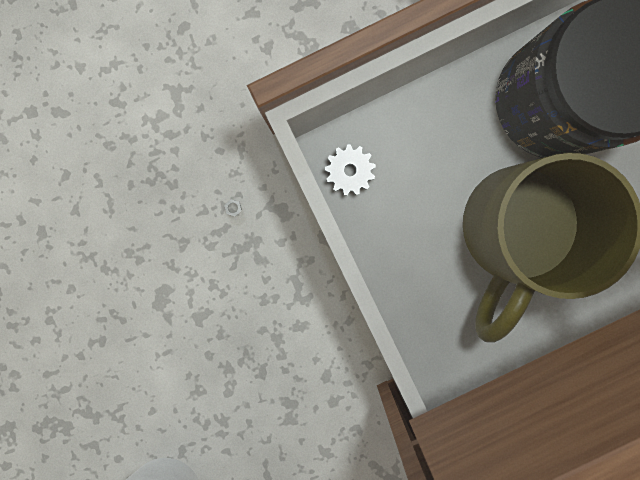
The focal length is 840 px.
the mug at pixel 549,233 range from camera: 51.9 cm
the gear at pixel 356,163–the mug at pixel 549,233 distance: 12.8 cm
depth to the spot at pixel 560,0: 47.3 cm
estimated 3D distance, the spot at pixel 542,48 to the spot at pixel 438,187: 12.7 cm
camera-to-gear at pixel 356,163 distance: 50.6 cm
